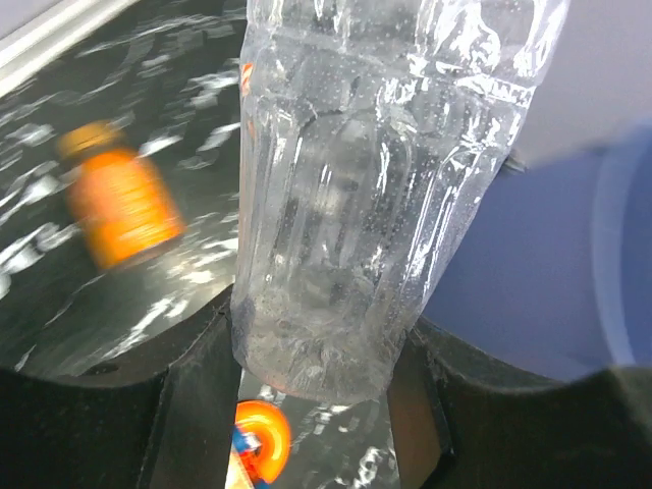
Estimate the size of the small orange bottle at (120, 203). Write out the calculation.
True size ≈ 13.2 cm
Edge pixels: (82, 127), (147, 257)
Size in the image = √((147 − 82)² + (257 − 127)²) = 145 px
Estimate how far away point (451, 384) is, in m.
0.07
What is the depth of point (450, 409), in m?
0.07
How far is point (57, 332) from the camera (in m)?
0.34
